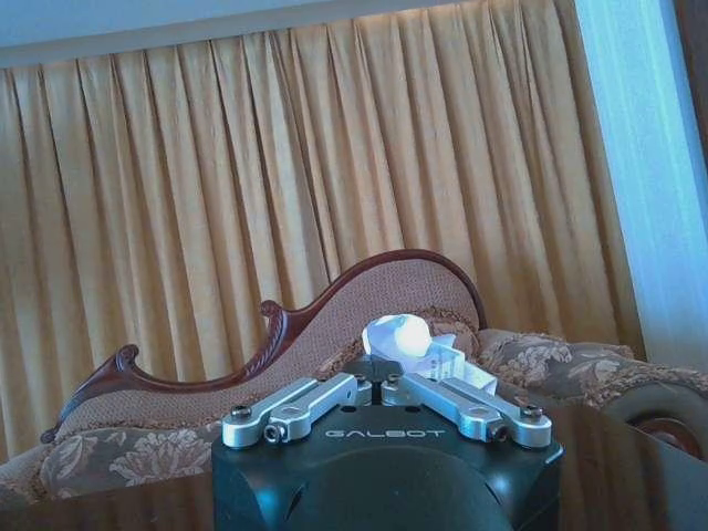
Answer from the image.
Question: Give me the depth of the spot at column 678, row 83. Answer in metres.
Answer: 1.42 m

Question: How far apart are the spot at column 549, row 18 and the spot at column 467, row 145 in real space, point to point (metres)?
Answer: 0.84 m

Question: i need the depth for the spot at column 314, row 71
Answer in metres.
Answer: 2.22 m

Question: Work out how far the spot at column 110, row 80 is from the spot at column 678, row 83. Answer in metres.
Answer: 2.43 m

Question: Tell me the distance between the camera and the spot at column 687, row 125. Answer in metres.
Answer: 1.41 m

